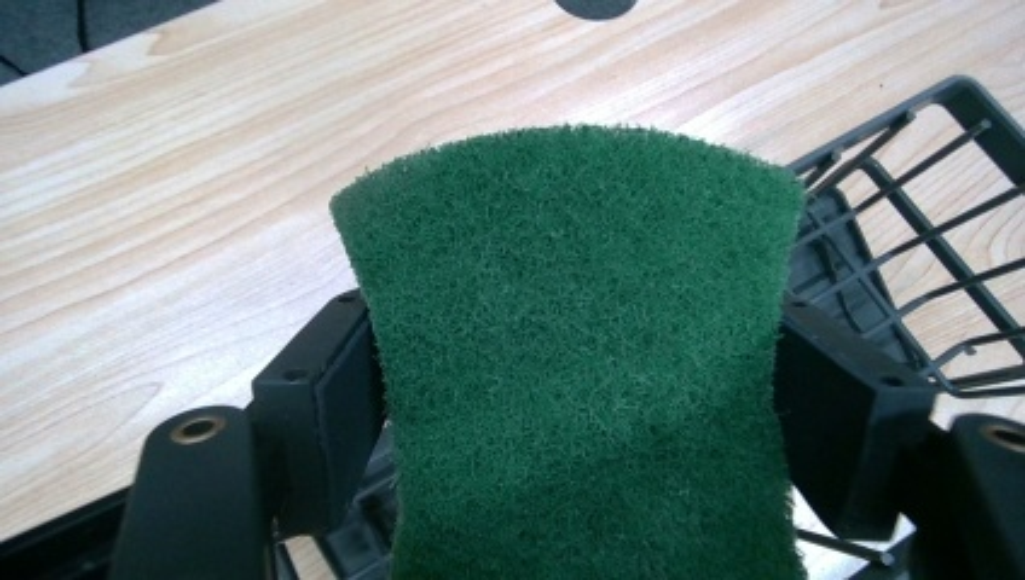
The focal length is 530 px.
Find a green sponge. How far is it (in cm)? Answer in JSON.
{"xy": [566, 250], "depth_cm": 7.3}
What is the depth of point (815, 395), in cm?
7.5
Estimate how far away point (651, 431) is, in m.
0.075
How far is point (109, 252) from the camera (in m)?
0.231
